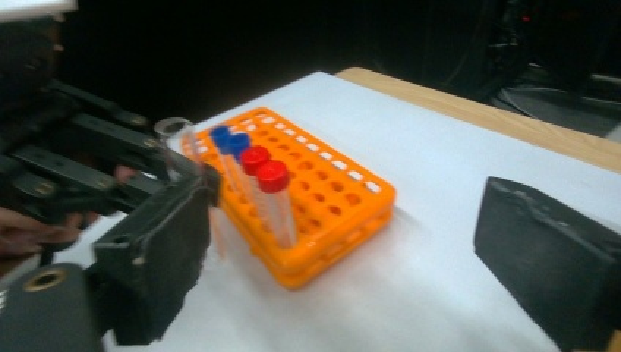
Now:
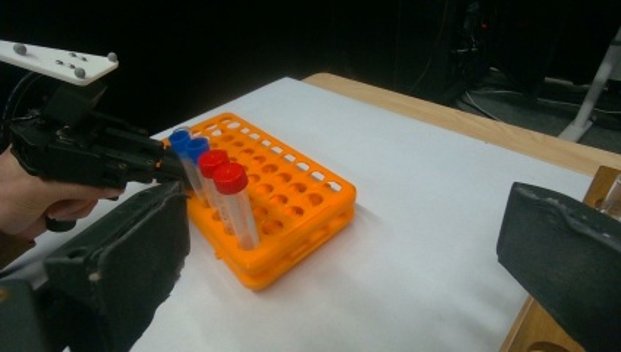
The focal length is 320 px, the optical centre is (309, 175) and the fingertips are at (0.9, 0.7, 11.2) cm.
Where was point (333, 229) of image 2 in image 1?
[370, 231]
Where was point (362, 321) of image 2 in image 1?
[399, 327]
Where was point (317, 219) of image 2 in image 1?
[355, 219]
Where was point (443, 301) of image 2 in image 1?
[479, 308]
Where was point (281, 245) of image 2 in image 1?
[318, 245]
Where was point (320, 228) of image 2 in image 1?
[357, 229]
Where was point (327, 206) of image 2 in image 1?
[365, 206]
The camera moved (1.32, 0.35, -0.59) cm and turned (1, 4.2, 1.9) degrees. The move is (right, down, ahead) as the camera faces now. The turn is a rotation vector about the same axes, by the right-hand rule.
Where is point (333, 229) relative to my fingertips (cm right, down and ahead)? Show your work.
In image 1: (370, 231)
Lens distortion: small
Corrected for the turn = (370, 231) rotated by (-1, -4.2, -1.9) degrees = (348, 234)
Disparity in x = 348 - 333 = 15 px
Pixels from centre = 348 - 309 = 39 px
Depth = (focal length * move right - pixels from centre * move ahead) / disparity = (320 * 1.32 - 39 * (-0.59)) / 15 = (422.4 - (-23.01)) / 15 = 445.41 / 15 = 29.7 cm
Right of the camera = (x - centre x) * depth / focal length = (333 - 309) * 29.7 / 320 = 2.2 cm
Down from the camera = (y - centre y) * depth / focal length = (229 - 175) * 29.7 / 320 = 5.0 cm
From the fingertips = (right, down, depth) - fingertips = (2.2, 5.0, 29.7) - (0.9, 0.7, 11.2) = (1.3, 4.3, 18.5) cm
Between the fingers? no
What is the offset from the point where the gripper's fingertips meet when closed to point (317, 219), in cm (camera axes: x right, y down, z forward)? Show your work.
In image 1: (355, 219)
Lens distortion: small
Corrected for the turn = (355, 219) rotated by (-1, -4.2, -1.9) degrees = (333, 223)
Disparity in x = 333 - 317 = 16 px
Pixels from centre = 333 - 309 = 24 px
Depth = (focal length * move right - pixels from centre * move ahead) / disparity = (320 * 1.32 - 24 * (-0.59)) / 16 = (422.4 - (-14.16)) / 16 = 436.56 / 16 = 27.3 cm
Right of the camera = (x - centre x) * depth / focal length = (317 - 309) * 27.3 / 320 = 0.7 cm
Down from the camera = (y - centre y) * depth / focal length = (219 - 175) * 27.3 / 320 = 3.8 cm
From the fingertips = (right, down, depth) - fingertips = (0.7, 3.8, 27.3) - (0.9, 0.7, 11.2) = (-0.2, 3.1, 16.1) cm
Between the fingers? no
